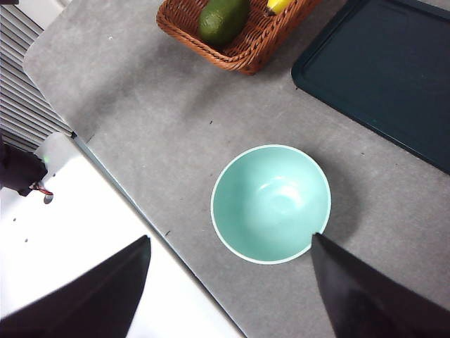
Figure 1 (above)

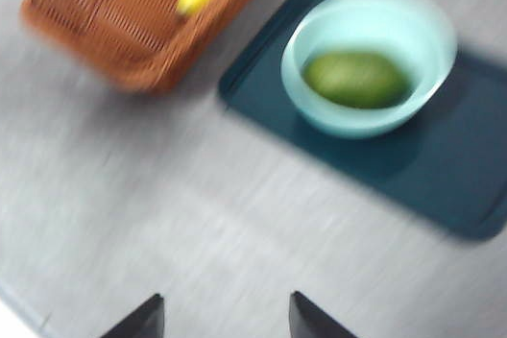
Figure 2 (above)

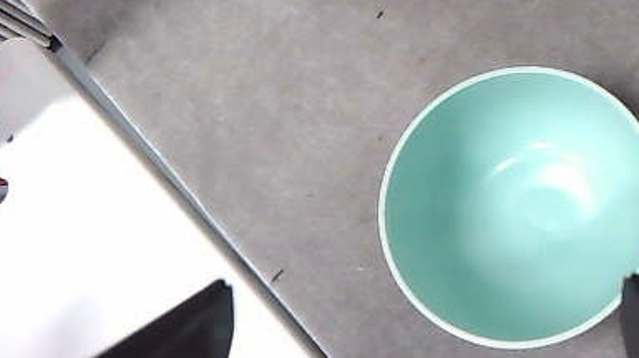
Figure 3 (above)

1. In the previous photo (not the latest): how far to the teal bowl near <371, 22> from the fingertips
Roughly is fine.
About 32 centimetres.
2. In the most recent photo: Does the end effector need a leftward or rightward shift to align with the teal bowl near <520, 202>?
Right.
